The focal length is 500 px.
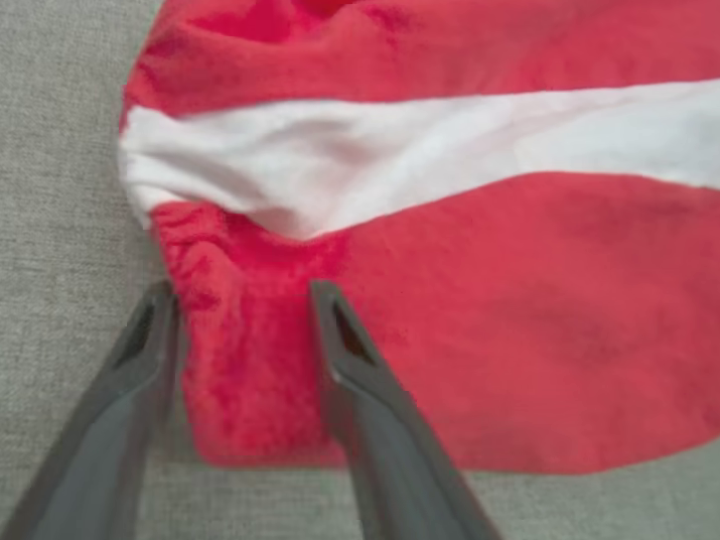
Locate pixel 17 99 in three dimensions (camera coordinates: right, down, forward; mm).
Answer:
(-98, -49, 125)

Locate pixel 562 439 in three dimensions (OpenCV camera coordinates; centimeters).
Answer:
(5.2, 4.4, 14.8)

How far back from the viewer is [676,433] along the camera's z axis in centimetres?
16.1

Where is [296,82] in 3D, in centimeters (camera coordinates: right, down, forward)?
(-1.2, -3.7, 9.6)

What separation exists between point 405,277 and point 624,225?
67 mm

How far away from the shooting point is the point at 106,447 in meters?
0.063

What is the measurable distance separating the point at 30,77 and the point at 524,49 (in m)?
0.139

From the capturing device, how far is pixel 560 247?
139 millimetres

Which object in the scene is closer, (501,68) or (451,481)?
(451,481)

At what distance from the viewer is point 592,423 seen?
151 mm

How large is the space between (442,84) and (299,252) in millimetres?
52

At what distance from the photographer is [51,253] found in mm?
113

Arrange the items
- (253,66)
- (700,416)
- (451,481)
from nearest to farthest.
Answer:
1. (451,481)
2. (253,66)
3. (700,416)

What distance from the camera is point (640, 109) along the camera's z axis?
14.7 cm

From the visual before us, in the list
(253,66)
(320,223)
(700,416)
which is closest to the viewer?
(253,66)

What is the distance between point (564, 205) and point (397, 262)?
0.049 m

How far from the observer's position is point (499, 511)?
0.151m

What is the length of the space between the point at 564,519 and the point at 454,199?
3.96 inches

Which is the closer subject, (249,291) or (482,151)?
(249,291)

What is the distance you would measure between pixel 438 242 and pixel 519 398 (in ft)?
0.150

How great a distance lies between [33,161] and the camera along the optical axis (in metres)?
0.120

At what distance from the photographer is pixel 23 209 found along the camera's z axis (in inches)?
4.49

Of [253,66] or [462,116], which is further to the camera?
[462,116]
